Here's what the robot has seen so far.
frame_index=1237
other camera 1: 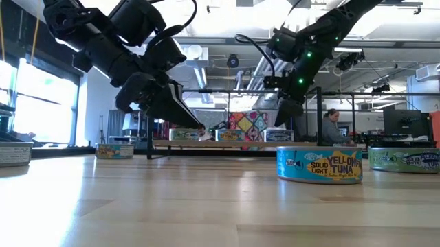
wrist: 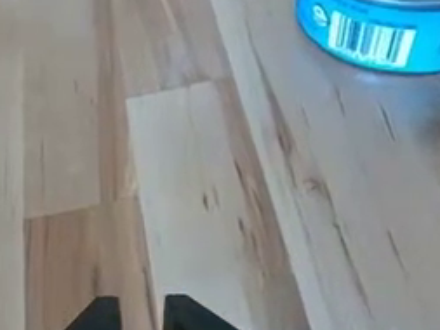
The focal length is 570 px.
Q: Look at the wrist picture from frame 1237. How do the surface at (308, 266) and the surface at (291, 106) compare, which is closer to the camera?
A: the surface at (308, 266)
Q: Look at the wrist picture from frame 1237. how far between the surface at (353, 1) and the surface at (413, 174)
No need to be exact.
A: about 62 mm
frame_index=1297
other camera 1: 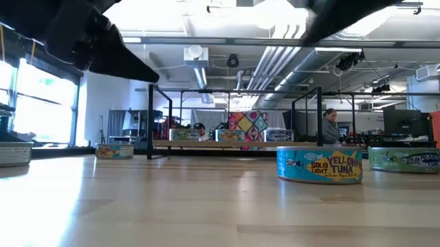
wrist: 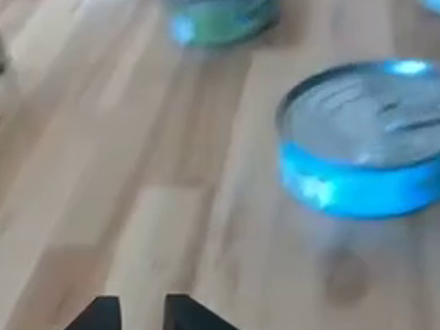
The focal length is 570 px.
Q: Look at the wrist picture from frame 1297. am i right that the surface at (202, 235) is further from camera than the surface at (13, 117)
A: no
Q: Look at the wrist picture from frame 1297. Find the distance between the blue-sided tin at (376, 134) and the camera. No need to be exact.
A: about 283 mm
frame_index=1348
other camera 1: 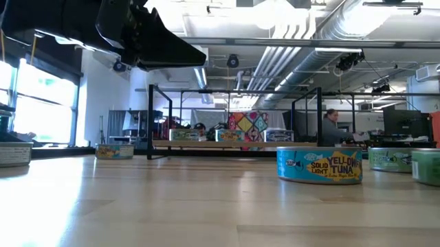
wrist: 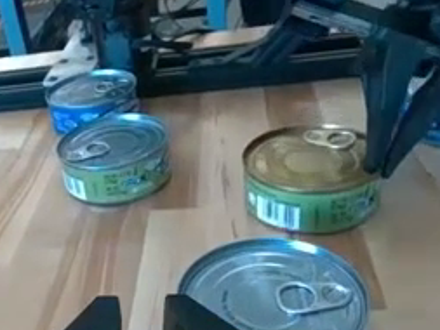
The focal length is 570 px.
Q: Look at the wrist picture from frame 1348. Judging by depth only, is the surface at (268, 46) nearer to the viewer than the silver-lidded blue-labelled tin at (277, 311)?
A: no
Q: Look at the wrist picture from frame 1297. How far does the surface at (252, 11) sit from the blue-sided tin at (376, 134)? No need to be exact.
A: about 176 mm
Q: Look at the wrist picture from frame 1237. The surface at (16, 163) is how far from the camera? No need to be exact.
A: about 215 mm
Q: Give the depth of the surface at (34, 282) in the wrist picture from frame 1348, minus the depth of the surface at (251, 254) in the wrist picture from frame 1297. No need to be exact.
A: 58 mm
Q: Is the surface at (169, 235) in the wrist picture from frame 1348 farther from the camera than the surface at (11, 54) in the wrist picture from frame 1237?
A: yes
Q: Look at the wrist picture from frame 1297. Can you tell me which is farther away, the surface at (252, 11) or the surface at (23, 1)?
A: the surface at (23, 1)
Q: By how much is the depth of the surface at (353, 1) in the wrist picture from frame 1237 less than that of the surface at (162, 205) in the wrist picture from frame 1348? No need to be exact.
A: 187 mm
